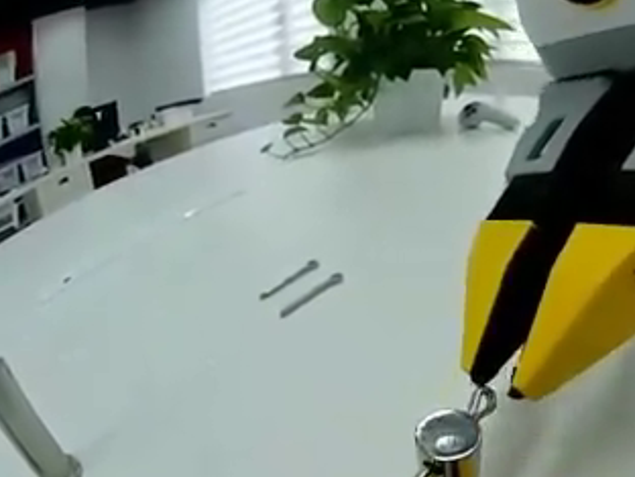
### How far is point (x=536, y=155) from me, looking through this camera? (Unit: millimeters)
131 mm.

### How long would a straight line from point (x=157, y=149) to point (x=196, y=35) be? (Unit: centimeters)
139.3 cm.

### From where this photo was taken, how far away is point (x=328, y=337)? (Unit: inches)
8.8 in.

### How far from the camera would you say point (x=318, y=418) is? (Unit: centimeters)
16.9 cm.

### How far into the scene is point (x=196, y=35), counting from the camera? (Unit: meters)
4.029 m.

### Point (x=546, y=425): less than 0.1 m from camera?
No.

